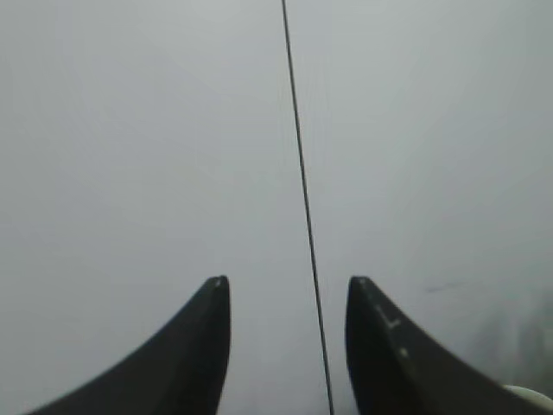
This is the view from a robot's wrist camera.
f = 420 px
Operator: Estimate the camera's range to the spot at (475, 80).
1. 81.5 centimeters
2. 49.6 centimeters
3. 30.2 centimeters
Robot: 2.
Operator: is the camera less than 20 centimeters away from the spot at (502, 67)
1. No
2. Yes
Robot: 1.
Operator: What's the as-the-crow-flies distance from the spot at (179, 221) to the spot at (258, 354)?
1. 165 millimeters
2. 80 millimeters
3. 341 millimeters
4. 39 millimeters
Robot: 1.
